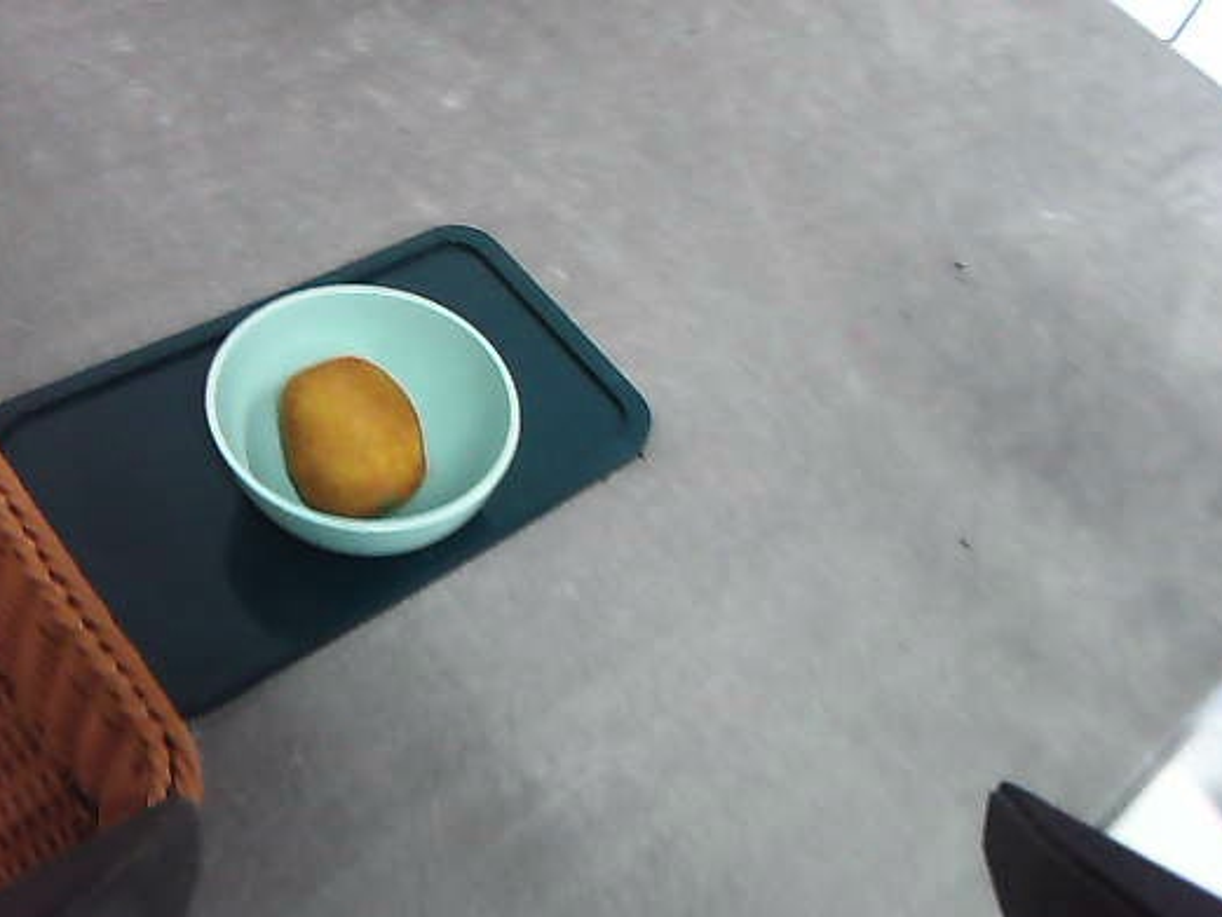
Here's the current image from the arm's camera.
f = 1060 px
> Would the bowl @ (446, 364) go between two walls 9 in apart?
Yep
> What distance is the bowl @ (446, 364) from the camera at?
Roughly 46.7 cm.
